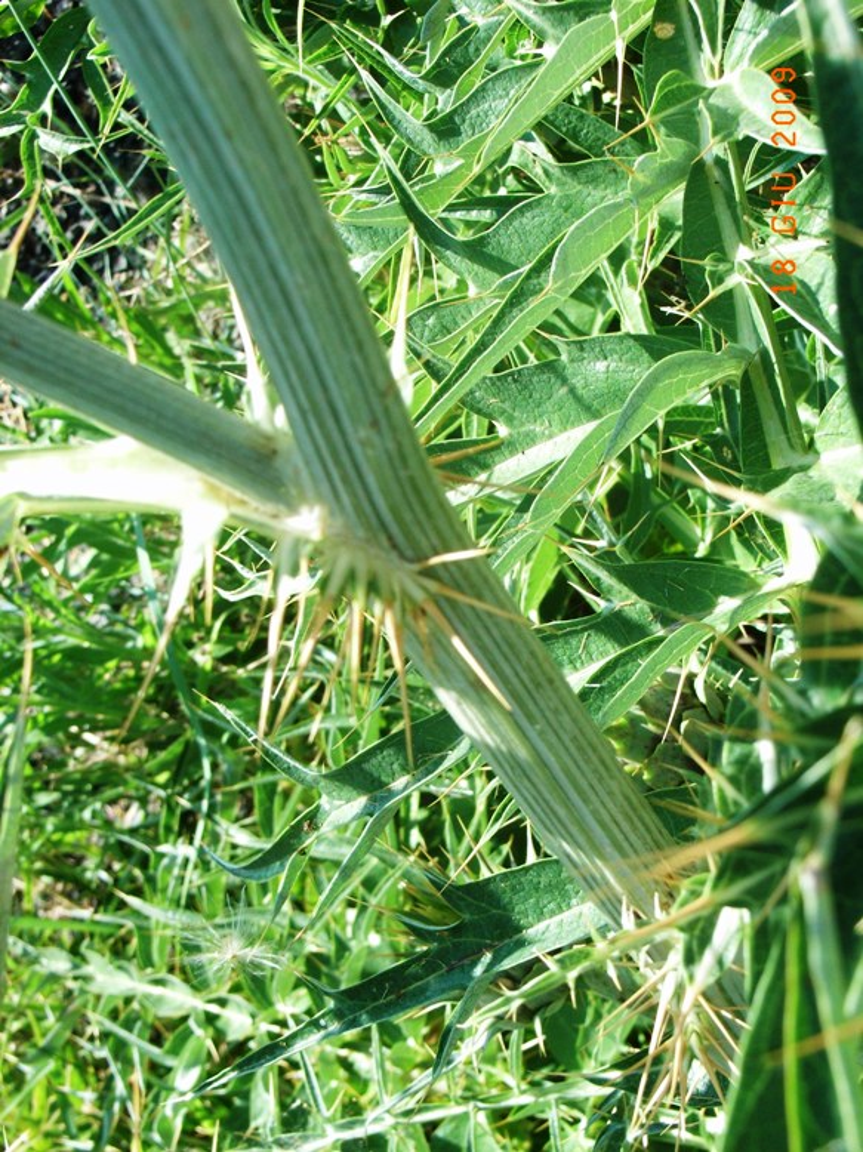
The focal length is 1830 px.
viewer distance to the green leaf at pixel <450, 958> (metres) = 0.515
